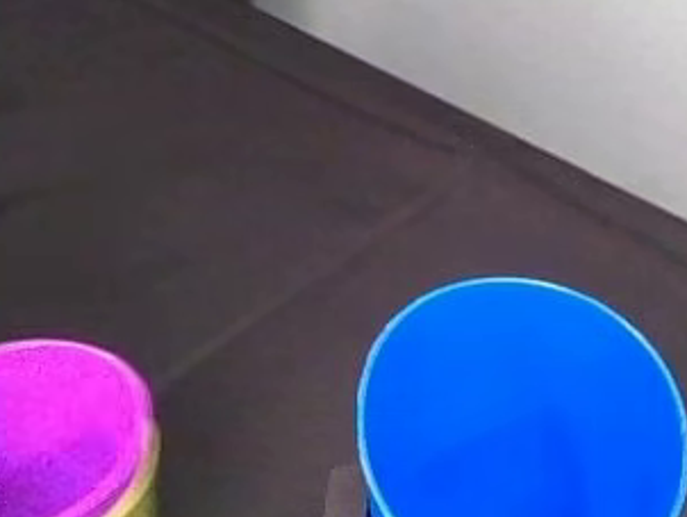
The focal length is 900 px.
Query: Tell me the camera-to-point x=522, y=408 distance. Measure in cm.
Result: about 18.6 centimetres
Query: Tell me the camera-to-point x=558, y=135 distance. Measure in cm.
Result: about 83.4 centimetres
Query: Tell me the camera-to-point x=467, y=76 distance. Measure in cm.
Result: about 88.8 centimetres
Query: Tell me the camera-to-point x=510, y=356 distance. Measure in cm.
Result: about 18.0 centimetres
